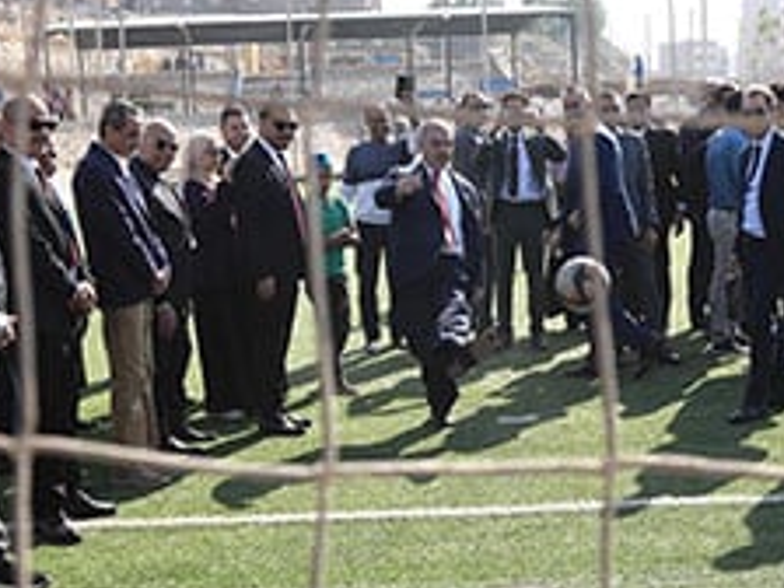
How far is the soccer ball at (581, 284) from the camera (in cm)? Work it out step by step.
Edge pixels: (597, 260), (564, 306)
Actual span ≈ 23.1 cm
Apparent span = √((597 − 564)² + (306 − 260)²) = 57 px
Focal length ≈ 1730 px
Depth = focal length × actual span / apparent span = 1730 × 23.1 / 57 = 701.1 cm
